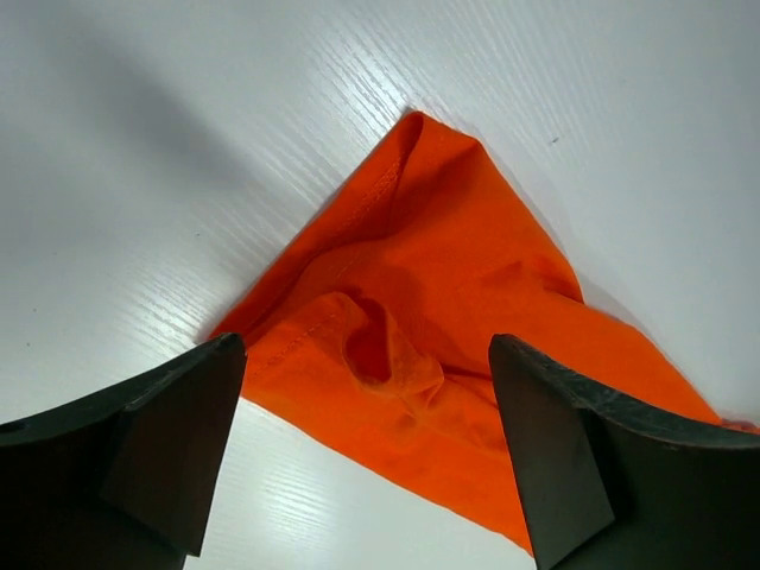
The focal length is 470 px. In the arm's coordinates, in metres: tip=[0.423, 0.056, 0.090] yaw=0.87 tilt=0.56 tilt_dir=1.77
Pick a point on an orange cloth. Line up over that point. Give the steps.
Orange cloth: pixel (368, 327)
Spot straight below the gripper: (314, 265)
Offset right in the image: about 0.014 m
Offset up in the image: about -0.016 m
Image right, in the arm's axes = (cos(yaw), sin(yaw)) = (cos(0.87), sin(0.87)) = (0.645, 0.764)
Image up, in the arm's axes = (-sin(yaw), cos(yaw)) = (-0.764, 0.645)
Move = offset right * image right + offset up * image up = 0.014 * (0.645, 0.764) + (-0.016) * (-0.764, 0.645) = (0.021, 0.000) m
New position = tip + move = (0.423, 0.056) + (0.021, 0.000) = (0.444, 0.056) m
Length of the move = sqrt(0.021^2 + 0.000^2) = 0.021 m
Lined up before moving (within 0.02 m)? 0.021 >= 0.02, so no
